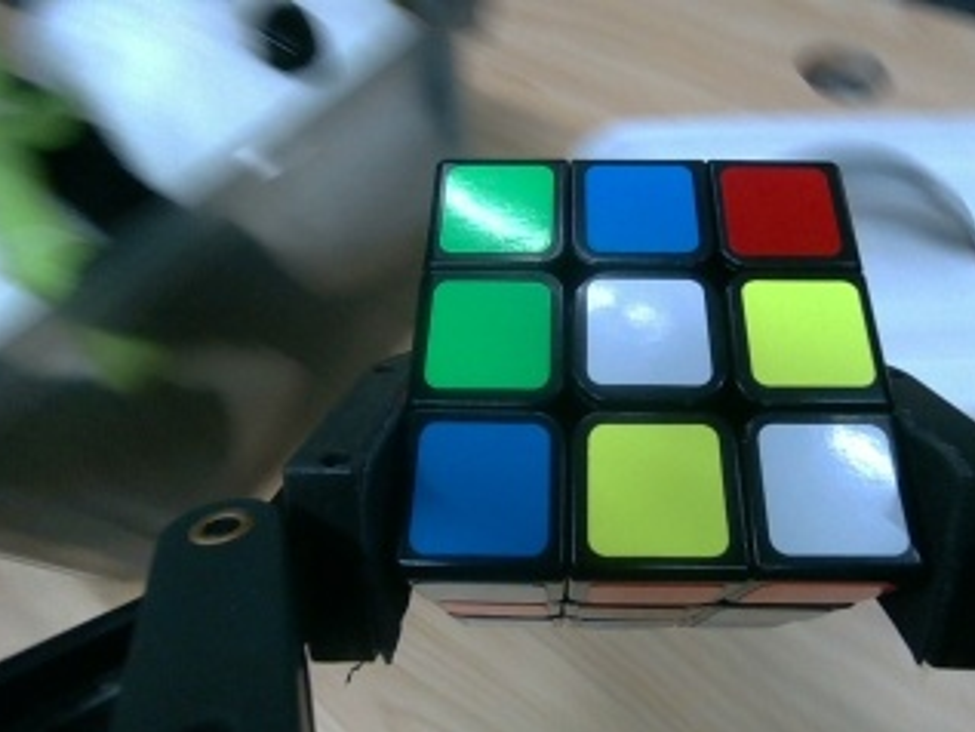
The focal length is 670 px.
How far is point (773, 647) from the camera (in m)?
0.218
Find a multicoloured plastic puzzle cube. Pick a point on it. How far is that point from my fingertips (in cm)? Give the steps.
Where the fingertips would meet: at (614, 407), depth ≈ 11.2 cm
Multicoloured plastic puzzle cube: at (656, 484), depth ≈ 7.5 cm
Forward = object depth - fingertip depth = 7.5 - 11.2 = -3.7 cm
Right of the fingertips ≈ 0.2 cm
Down from the fingertips ≈ 0.6 cm
Total distance = √(forward² + right² + down²) = √((-3.7)² + 0.2² + 0.6²) = 3.8 cm
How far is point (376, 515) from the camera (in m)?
0.070
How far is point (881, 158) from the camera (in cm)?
33.6
